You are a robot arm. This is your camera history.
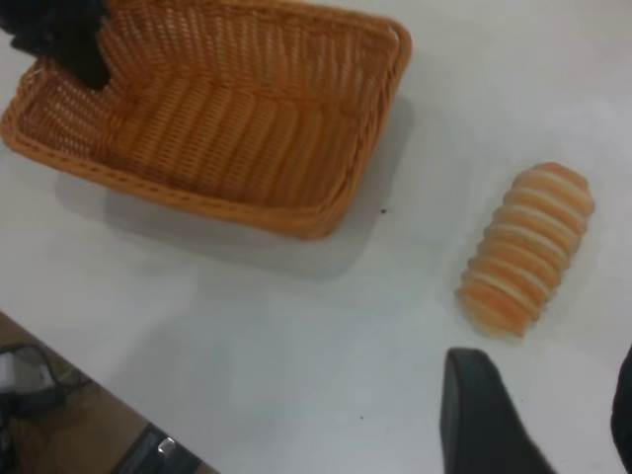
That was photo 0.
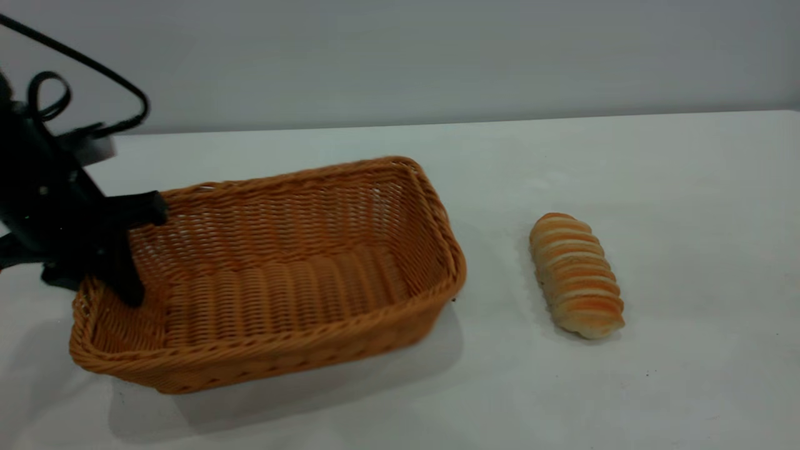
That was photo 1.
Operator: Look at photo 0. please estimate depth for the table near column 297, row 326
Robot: ~47.0 cm
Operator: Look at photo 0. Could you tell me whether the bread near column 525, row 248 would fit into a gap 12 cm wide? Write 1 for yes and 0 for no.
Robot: 1
